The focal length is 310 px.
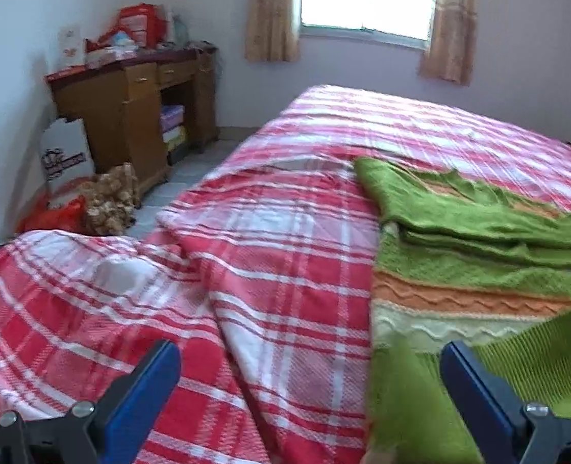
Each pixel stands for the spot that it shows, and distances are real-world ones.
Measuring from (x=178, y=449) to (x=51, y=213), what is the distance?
145.6 centimetres

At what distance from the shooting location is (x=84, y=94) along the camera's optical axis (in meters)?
1.218

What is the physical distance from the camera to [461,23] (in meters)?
1.505

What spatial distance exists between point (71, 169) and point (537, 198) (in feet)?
6.099

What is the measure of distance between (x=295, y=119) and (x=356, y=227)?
49.8 cm

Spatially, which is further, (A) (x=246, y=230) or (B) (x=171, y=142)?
(B) (x=171, y=142)

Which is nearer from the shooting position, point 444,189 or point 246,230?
point 246,230

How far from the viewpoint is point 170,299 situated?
231 millimetres

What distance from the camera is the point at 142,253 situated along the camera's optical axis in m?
0.271

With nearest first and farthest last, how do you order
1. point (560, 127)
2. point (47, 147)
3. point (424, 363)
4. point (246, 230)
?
point (424, 363), point (246, 230), point (47, 147), point (560, 127)

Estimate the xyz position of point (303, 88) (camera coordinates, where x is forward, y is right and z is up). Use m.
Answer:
(2.103, 0.116, 1.047)

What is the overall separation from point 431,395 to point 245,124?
2377mm

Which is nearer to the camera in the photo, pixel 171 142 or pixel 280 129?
pixel 280 129

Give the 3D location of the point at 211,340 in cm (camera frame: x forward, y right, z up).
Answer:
(19.5, -5.0, -7.1)

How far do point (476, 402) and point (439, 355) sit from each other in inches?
5.62

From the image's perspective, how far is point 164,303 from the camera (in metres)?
0.225

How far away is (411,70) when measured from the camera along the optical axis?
6.159 ft

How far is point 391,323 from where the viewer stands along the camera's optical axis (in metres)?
0.215

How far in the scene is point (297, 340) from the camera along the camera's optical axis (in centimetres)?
21.4

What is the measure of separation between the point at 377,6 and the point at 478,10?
0.731 meters

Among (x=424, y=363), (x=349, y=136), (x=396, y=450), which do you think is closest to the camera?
(x=396, y=450)

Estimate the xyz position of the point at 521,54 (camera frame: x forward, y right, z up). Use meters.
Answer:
(1.501, 1.660, 1.344)

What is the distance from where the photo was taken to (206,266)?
0.819 feet
